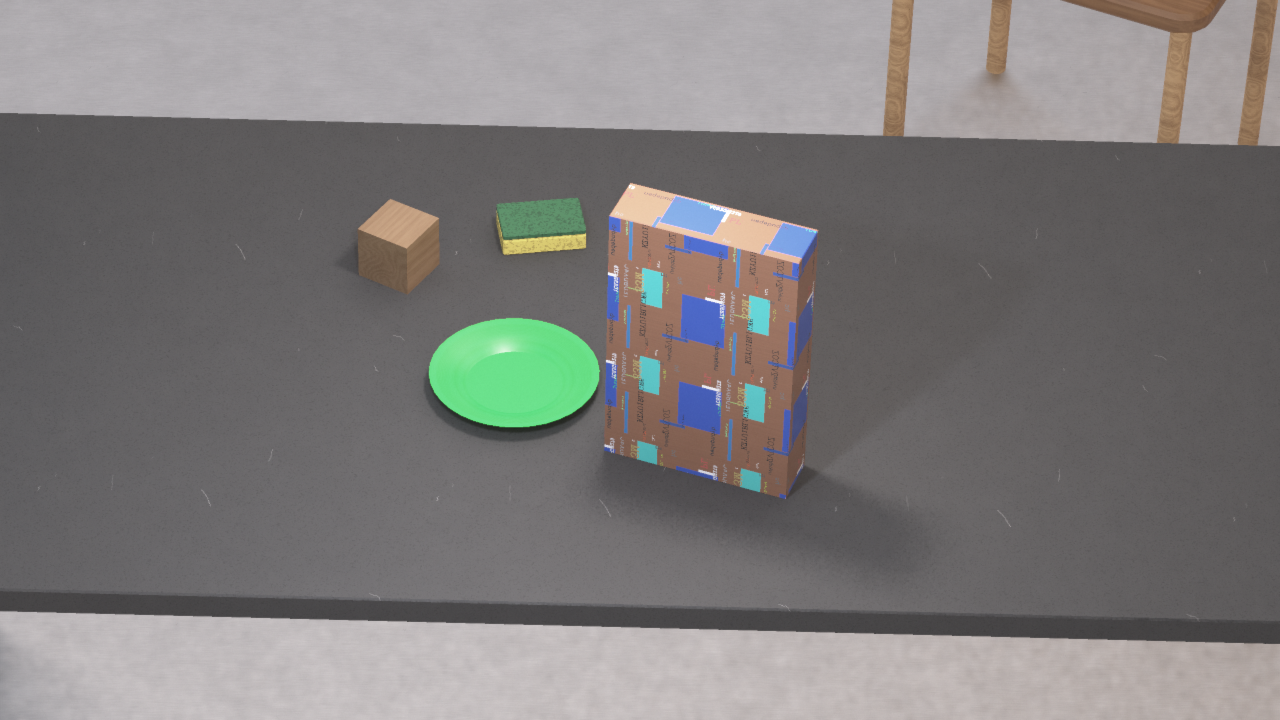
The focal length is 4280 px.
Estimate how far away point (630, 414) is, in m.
4.202
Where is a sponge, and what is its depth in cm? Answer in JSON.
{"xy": [541, 226], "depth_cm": 448.0}
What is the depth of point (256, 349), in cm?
435.5
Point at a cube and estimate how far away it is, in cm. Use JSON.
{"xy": [398, 246], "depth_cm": 439.6}
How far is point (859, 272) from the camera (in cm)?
447.4
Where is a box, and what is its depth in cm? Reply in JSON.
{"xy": [709, 339], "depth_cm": 410.5}
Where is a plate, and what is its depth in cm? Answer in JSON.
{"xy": [514, 372], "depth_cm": 433.0}
